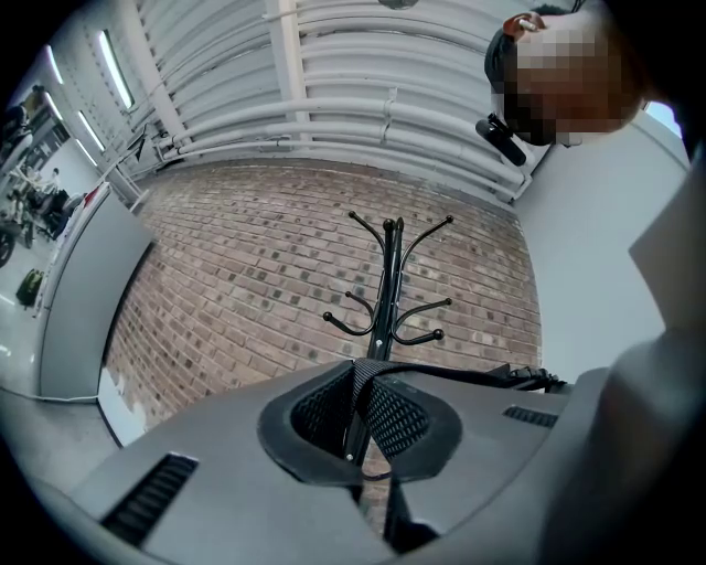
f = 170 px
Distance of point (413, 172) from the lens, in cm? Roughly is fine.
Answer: approximately 108 centimeters
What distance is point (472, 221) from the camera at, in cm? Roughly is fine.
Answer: approximately 89 centimeters
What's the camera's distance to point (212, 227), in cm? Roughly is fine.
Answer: approximately 85 centimeters
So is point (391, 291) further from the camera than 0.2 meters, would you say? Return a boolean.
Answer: true
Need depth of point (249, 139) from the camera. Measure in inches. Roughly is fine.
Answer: approximately 40 inches
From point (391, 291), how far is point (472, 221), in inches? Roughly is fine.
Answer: approximately 37 inches
